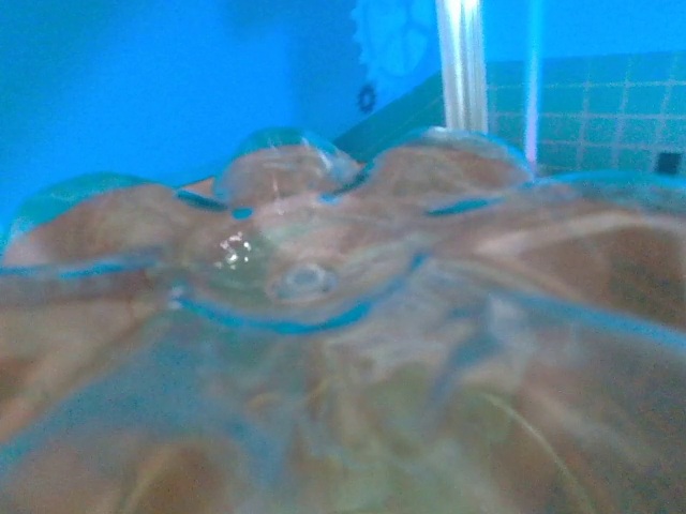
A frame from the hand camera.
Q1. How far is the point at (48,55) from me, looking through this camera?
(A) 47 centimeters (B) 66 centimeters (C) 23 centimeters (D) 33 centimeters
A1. C

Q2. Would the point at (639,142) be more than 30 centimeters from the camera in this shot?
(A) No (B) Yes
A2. B

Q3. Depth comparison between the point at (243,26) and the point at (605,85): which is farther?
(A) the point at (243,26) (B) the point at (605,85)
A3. B

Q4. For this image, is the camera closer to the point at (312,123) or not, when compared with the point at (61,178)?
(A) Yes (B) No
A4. B

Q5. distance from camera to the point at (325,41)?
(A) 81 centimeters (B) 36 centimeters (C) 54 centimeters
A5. B

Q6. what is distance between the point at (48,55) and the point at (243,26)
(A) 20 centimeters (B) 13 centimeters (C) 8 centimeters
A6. B

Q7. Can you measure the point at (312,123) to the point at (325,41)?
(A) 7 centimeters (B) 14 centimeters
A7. A

